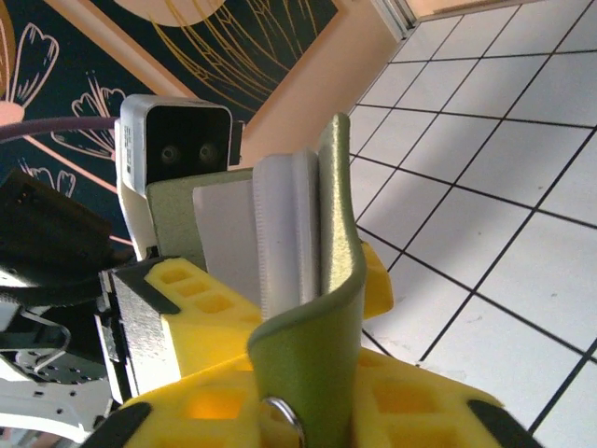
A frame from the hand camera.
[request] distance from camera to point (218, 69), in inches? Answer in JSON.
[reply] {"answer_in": 25.4}
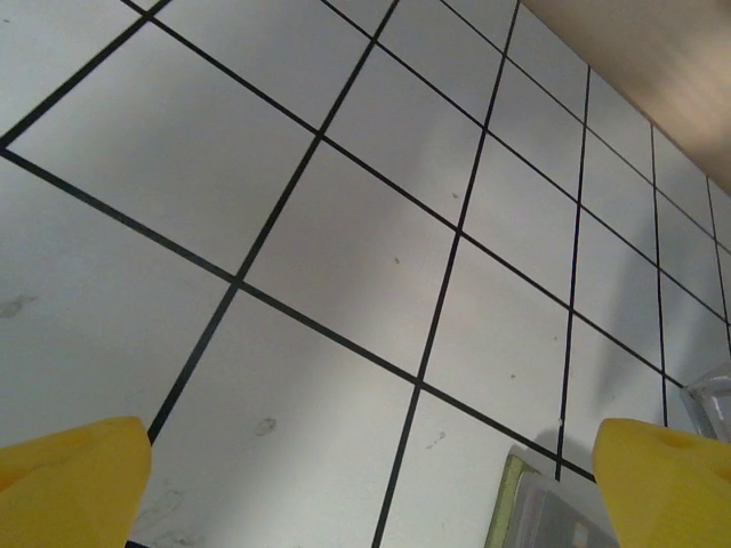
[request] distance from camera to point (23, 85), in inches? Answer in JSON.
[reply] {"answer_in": 7.0}
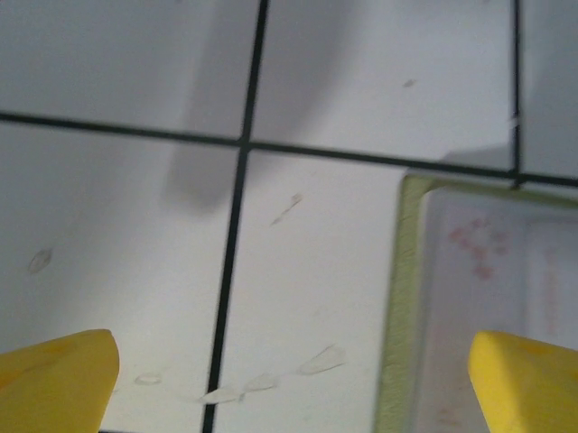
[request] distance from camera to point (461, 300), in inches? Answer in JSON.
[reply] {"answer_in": 4.8}
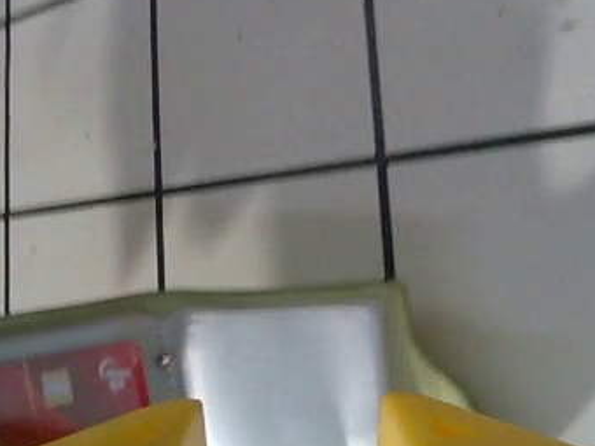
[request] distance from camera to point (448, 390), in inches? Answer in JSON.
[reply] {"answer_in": 8.3}
